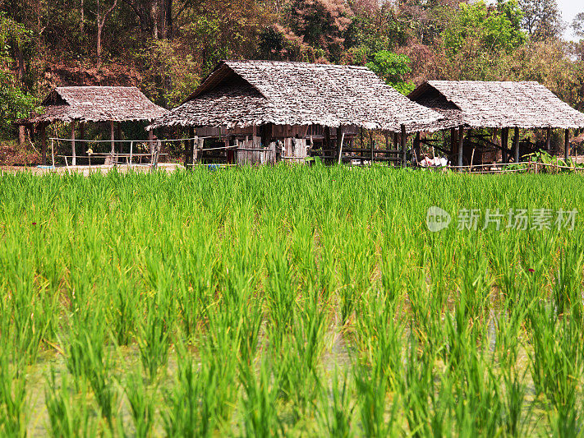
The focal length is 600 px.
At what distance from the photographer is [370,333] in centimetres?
266

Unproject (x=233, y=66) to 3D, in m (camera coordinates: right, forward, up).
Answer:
(-1.81, 18.61, 4.71)

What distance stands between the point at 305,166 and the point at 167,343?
9035 millimetres

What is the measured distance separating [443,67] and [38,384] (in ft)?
125

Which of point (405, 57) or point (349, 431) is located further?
point (405, 57)

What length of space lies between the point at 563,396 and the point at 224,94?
18397mm

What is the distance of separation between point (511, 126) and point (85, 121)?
51.8ft

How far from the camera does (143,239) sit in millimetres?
4378

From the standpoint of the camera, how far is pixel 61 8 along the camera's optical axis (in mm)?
29684

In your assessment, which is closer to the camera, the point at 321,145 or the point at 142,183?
the point at 142,183

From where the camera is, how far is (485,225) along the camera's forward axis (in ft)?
17.5

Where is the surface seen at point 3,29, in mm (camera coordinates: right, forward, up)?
(-9258, 19116, 6066)

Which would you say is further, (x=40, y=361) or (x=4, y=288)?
(x=4, y=288)

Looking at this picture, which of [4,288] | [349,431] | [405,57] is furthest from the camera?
[405,57]

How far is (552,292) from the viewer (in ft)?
11.6

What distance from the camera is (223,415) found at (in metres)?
2.03

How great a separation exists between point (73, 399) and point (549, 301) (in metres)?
2.74

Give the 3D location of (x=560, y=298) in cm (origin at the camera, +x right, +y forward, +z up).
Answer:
(153, 345, -45)

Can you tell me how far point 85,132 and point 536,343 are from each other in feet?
93.4

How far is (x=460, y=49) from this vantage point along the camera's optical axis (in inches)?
1541

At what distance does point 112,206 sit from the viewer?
6.23 metres

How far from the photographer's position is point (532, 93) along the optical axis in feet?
80.5

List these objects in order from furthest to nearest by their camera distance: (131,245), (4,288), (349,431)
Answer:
(131,245), (4,288), (349,431)
